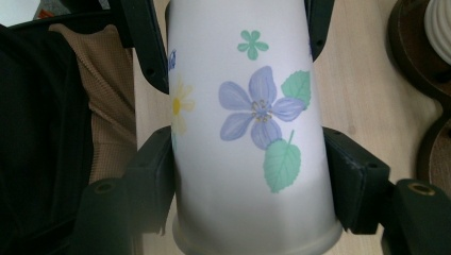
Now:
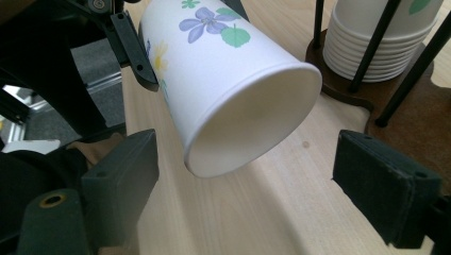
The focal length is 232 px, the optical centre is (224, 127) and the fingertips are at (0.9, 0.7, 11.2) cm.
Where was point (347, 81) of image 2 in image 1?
[442, 63]
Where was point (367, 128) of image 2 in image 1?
[435, 133]
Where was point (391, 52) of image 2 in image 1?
out of view
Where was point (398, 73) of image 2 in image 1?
out of view
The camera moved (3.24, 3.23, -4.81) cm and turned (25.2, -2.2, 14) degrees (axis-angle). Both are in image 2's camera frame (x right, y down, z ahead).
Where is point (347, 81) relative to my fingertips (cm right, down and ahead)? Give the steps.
In image 1: (442, 63)
Lens distortion: small
Without the rotation = (442, 63) rotated by (-25.2, 2.2, -14) degrees = (434, 115)
Shift in x = 434 - 347 = 87 px
Pixels from centre = 434 - 224 = 210 px
Depth = (focal length · move right - pixels from centre · move ahead) / shift = (232 · 3.24 - 210 · (-4.81)) / 87 = (751.68 - (-1010.1)) / 87 = 1761.78 / 87 = 20.3 cm
Right of the camera = (x - centre x) · depth / focal length = (347 - 224) · 20.3 / 232 = 10.8 cm
Down from the camera = (y - centre y) · depth / focal length = (81 - 127) · 20.3 / 232 = -4.0 cm
Offset = (right, down, depth) - fingertips = (10.8, -4.0, 20.3) - (0.9, 0.7, 11.2) = (9.9, -4.7, 9.1) cm
If I closed now, would that point be between the fingertips? no
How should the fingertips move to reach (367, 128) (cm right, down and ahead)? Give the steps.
In image 1: (435, 133)
Lens distortion: small
Without the rotation = (435, 133) rotated by (-25.2, 2.2, -14) degrees = (474, 183)
Shift in x = 474 - 367 = 107 px
Pixels from centre = 474 - 224 = 250 px
Depth = (focal length · move right - pixels from centre · move ahead) / shift = (232 · 3.24 - 250 · (-4.81)) / 107 = (751.68 - (-1202.5)) / 107 = 1954.18 / 107 = 18.3 cm
Right of the camera = (x - centre x) · depth / focal length = (367 - 224) · 18.3 / 232 = 11.3 cm
Down from the camera = (y - centre y) · depth / focal length = (128 - 127) · 18.3 / 232 = 0.1 cm
Offset = (right, down, depth) - fingertips = (11.3, 0.1, 18.3) - (0.9, 0.7, 11.2) = (10.4, -0.6, 7.1) cm
If I closed now, would that point be between the fingertips? no
